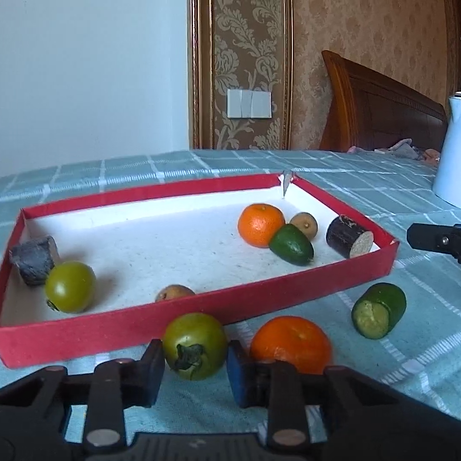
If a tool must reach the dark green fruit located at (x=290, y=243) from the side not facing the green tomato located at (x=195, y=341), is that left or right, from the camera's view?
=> right
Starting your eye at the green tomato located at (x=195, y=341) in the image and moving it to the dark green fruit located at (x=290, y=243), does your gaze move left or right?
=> right
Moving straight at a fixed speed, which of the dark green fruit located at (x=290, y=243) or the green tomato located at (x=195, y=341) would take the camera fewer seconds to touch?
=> the green tomato
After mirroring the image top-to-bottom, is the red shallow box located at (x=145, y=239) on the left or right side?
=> left
